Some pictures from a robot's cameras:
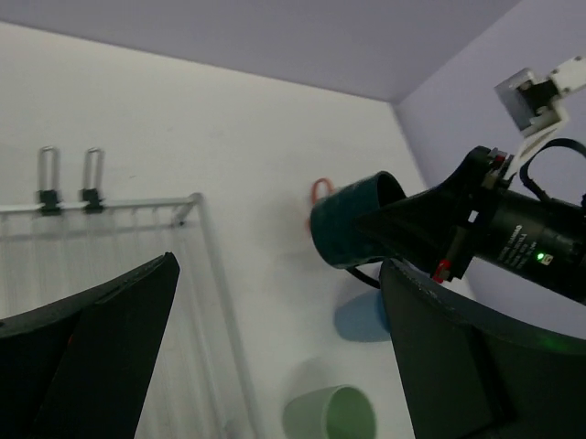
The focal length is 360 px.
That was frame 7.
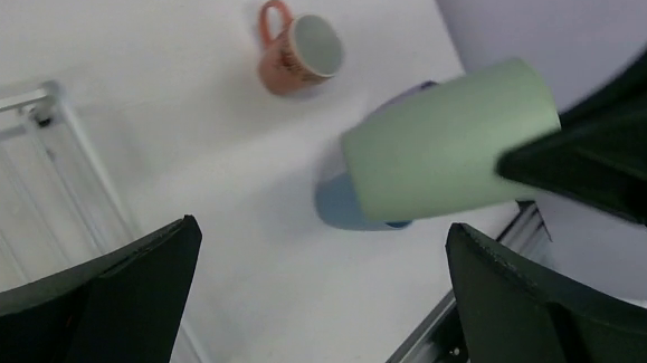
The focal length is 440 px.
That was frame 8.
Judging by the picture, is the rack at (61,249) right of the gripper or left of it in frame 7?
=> left
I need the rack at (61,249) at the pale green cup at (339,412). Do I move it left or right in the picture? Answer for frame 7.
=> right
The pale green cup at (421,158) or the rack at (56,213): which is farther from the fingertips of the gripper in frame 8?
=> the rack
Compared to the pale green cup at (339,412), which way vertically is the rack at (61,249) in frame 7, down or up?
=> up
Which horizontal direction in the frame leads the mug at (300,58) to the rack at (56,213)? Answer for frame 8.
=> left
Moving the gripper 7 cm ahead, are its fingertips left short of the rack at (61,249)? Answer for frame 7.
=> yes
